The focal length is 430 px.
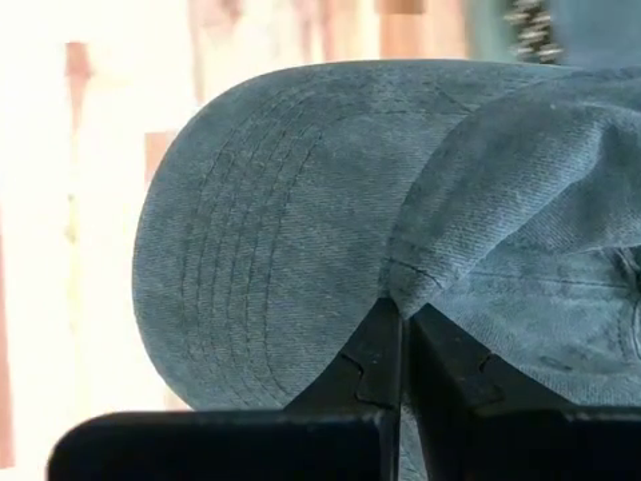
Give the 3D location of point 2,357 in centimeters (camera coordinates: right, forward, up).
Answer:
(-20.4, 30.0, -7.5)

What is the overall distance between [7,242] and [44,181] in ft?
0.151

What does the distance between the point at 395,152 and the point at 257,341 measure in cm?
6.4

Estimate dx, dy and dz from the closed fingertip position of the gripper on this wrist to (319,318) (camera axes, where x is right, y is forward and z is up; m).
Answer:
(-0.022, 0.007, -0.002)

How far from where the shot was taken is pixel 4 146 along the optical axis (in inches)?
11.97

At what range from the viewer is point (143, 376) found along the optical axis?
12.28 inches

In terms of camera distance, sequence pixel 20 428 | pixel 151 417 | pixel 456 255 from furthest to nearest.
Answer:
1. pixel 20 428
2. pixel 456 255
3. pixel 151 417

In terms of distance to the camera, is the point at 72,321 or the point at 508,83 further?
the point at 72,321

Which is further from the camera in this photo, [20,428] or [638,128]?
[20,428]

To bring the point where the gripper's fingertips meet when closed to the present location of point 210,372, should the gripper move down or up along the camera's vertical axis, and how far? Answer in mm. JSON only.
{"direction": "down", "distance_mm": 20}

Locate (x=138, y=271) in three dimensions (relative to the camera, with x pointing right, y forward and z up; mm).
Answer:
(-53, 133, -9)

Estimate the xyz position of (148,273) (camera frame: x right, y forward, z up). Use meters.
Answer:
(-0.049, 0.132, -0.010)

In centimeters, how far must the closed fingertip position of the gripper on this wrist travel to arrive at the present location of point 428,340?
2.9

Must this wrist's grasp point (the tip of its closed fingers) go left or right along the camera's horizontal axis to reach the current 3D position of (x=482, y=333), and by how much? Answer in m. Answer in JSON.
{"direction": "right", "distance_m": 0.025}

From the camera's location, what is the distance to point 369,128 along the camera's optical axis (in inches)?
4.76

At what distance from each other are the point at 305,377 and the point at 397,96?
0.083 m

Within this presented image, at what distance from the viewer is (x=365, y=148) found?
11.8 centimetres

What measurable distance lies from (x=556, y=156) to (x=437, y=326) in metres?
0.049

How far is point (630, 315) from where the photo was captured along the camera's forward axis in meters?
0.126

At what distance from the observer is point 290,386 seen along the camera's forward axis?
120 mm

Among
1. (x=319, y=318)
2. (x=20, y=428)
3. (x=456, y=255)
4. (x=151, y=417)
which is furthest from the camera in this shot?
(x=20, y=428)

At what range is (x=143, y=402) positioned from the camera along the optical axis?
31.2 cm

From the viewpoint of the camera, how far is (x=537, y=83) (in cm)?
11.8

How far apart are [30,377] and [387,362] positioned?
0.314 metres

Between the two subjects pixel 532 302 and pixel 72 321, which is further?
pixel 72 321

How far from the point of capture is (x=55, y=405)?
304 millimetres

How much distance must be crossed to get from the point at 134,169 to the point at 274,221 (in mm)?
230
